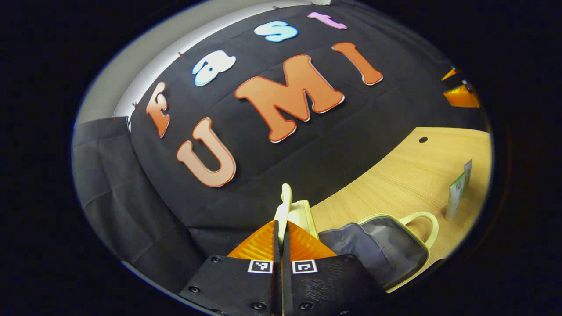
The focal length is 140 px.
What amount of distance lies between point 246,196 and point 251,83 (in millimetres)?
628

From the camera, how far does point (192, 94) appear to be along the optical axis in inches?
21.69

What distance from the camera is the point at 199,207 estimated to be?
0.715 meters

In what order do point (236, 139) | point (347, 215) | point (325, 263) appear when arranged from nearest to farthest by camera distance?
point (325, 263), point (347, 215), point (236, 139)

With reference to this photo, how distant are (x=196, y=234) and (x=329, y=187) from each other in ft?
2.984

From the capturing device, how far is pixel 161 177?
689 millimetres

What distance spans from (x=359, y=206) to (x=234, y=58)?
3.172 ft

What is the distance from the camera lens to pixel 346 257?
0.199 ft

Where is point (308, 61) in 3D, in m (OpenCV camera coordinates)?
(0.125, -0.522, 0.481)

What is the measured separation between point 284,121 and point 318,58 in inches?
16.12

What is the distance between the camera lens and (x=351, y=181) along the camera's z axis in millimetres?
671

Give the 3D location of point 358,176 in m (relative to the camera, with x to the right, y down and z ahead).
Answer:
(0.416, 0.092, 0.662)

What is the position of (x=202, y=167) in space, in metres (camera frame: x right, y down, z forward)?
(-0.409, 0.036, 0.657)

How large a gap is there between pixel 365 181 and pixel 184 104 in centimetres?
104.9

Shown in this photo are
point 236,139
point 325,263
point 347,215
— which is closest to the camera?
point 325,263

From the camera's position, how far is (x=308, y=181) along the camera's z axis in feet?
2.227

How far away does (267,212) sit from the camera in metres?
0.733

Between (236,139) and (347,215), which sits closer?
(347,215)

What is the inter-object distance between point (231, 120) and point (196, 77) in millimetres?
382

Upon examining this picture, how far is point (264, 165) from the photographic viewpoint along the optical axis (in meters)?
0.644

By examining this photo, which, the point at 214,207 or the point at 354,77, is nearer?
the point at 354,77

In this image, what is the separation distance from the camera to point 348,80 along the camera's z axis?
1.674 feet
